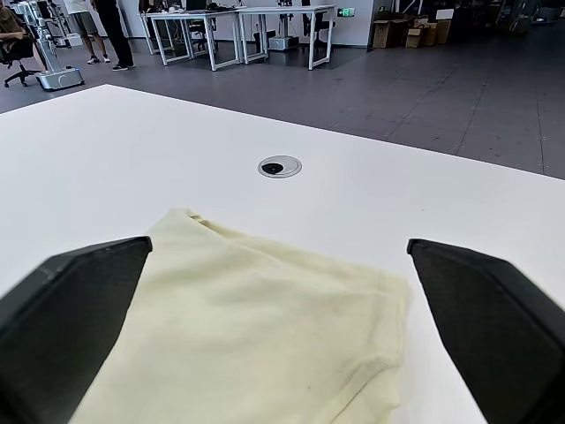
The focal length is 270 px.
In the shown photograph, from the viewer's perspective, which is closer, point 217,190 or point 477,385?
point 477,385

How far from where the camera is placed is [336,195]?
302 mm

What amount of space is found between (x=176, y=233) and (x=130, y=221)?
0.065 metres

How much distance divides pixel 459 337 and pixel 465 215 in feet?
0.764

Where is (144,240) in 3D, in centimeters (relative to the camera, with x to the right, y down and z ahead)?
(-4.8, 0.5, 9.5)

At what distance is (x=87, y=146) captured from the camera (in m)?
0.450

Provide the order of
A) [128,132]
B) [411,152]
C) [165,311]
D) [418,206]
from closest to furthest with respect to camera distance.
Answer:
[165,311] < [418,206] < [411,152] < [128,132]

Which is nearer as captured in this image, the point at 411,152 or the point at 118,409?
the point at 118,409

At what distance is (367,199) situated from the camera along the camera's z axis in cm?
29.3

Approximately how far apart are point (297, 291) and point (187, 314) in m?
0.083

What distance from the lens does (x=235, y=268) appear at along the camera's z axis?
0.229 m

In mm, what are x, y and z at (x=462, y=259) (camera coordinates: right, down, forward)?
(48, 9, 72)

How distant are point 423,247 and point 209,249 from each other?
19.6 centimetres

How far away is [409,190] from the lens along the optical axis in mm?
298

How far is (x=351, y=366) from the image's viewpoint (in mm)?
163

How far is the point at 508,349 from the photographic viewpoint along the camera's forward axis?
0.181 feet

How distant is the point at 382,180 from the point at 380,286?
0.517ft

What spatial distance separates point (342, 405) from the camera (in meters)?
0.149

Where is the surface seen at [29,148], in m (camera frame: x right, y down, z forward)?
(-0.432, -0.134, 0.455)

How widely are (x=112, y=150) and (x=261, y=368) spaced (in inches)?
16.95

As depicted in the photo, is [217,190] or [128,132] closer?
[217,190]

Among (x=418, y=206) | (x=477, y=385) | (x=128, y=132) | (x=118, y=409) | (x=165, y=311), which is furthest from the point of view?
(x=128, y=132)

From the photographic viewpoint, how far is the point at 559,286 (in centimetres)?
19.4
